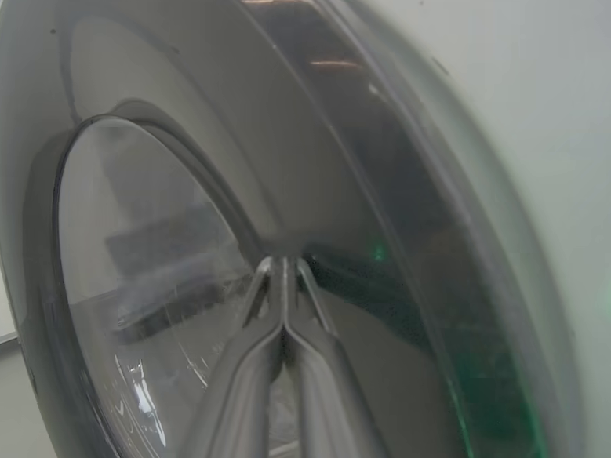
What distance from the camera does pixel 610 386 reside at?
133mm

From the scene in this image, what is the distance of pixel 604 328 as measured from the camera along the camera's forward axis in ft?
0.435

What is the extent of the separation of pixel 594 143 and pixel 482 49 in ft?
0.161

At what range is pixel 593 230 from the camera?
13.2 cm

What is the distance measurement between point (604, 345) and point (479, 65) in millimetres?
107

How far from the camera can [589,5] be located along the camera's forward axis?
123 mm

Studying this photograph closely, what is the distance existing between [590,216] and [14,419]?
105.0 centimetres

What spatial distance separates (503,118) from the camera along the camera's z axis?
14.5cm

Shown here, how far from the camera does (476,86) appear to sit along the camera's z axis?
14.9cm

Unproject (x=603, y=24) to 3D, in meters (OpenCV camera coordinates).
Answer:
(0.088, -0.060, 0.122)

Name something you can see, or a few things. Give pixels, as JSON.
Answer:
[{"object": "washing machine door", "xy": [317, 148]}]

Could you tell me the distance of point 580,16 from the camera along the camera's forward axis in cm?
12.5

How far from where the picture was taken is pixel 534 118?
138 millimetres

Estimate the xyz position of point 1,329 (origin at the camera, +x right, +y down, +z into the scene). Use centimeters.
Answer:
(-75.8, 24.8, 85.8)
